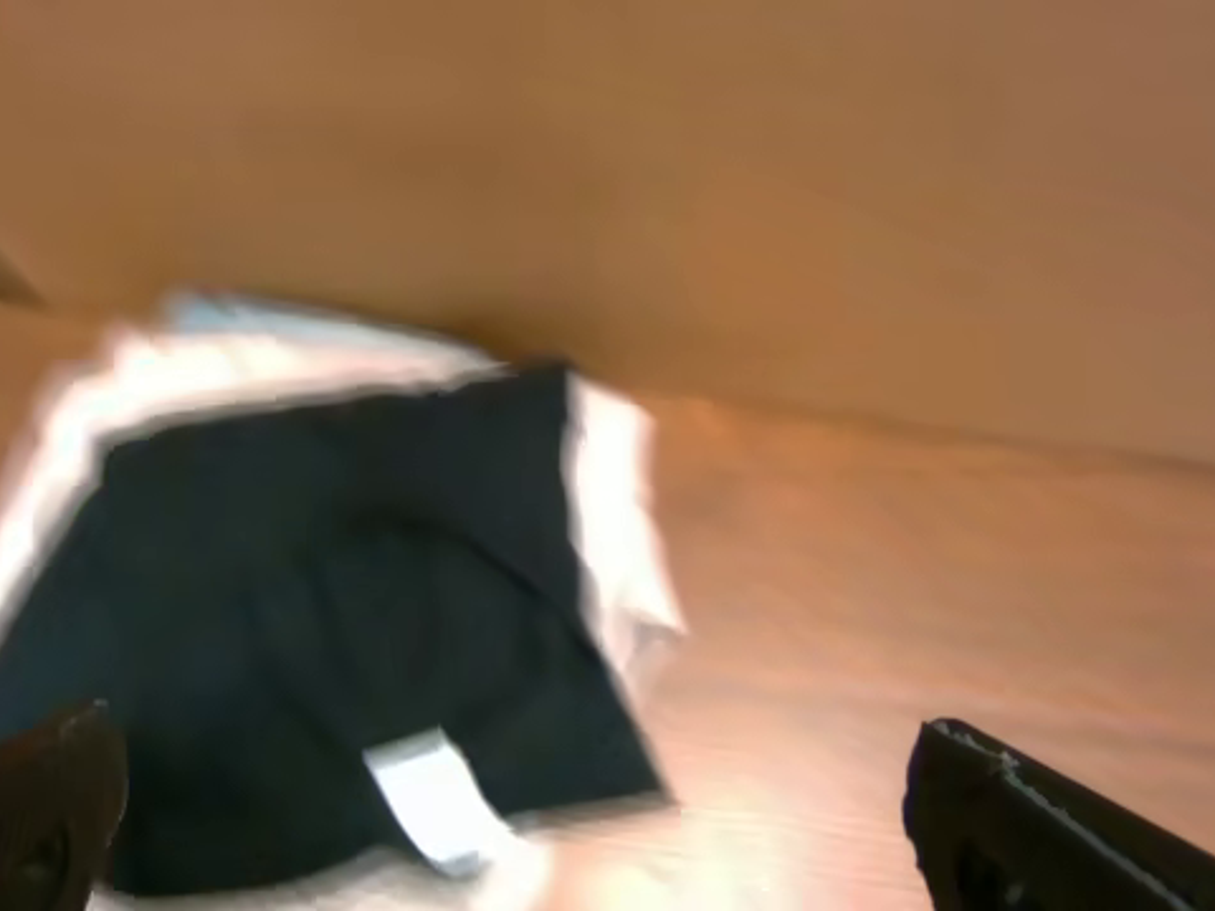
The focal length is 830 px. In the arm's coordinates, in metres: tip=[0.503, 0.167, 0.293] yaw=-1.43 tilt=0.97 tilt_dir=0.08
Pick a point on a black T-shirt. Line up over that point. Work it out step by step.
Black T-shirt: at (305, 621)
Going straight down, the gripper lands at: (466, 855)
Gap right in the image ≈ -0.059 m
Gap up in the image ≈ 0.070 m
Image right, in the arm's axes = (cos(yaw), sin(yaw)) = (cos(-1.43), sin(-1.43)) = (0.140, -0.990)
Image up, in the arm's axes = (-sin(yaw), cos(yaw)) = (0.990, 0.140)
Move = gap right · image right + gap up · image up = -0.059 · (0.140, -0.990) + 0.070 · (0.990, 0.140) = (0.061, 0.068) m
Goal = tip + move = (0.503, 0.167) + (0.061, 0.068) = (0.564, 0.235) m
Distance to move = √(0.061² + 0.068²) = 0.091 m
Lined up already (within 0.02 m)? 0.091 ≥ 0.02, so no
